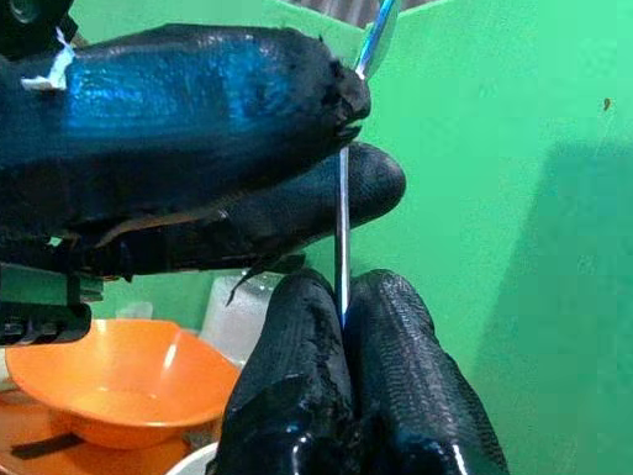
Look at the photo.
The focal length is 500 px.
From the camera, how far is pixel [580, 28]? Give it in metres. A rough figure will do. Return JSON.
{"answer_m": 0.35}
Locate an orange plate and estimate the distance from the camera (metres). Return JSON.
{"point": [68, 470], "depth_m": 0.34}
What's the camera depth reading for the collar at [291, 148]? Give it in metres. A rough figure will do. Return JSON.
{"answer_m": null}
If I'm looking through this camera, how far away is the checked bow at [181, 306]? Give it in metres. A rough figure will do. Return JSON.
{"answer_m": null}
